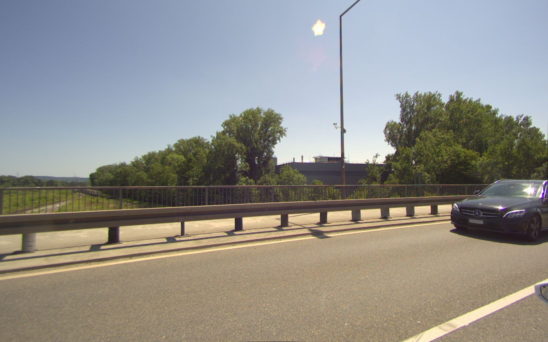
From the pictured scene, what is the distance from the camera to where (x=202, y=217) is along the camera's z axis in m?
6.14

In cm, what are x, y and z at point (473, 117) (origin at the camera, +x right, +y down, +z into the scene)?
(4961, -1337, 7077)

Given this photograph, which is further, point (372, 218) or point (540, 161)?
point (540, 161)

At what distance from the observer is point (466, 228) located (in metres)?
7.94

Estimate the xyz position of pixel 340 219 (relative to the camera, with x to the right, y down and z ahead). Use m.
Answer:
(1.97, 1.37, 8.66)

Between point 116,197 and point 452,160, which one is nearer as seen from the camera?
point 116,197

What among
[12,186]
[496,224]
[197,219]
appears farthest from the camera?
[496,224]

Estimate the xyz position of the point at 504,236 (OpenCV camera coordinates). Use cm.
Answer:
(572, 152, 702)

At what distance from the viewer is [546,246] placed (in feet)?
19.8

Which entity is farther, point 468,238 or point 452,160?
point 452,160

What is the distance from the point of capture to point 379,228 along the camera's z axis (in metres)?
7.76

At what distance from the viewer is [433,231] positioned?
7.52 m

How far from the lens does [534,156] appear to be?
48.0 m

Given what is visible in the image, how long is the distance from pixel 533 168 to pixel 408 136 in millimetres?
32781

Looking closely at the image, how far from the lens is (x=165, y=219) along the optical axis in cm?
571

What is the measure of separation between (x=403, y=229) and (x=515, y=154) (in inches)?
2440

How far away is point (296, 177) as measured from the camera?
6346cm

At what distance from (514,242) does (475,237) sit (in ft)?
2.39

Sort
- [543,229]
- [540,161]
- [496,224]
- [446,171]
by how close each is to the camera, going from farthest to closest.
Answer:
[446,171], [540,161], [543,229], [496,224]

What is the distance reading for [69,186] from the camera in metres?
7.31

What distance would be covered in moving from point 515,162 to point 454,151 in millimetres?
9253

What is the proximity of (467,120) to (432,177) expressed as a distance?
105 ft

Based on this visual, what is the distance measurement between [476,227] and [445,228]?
3.67 feet
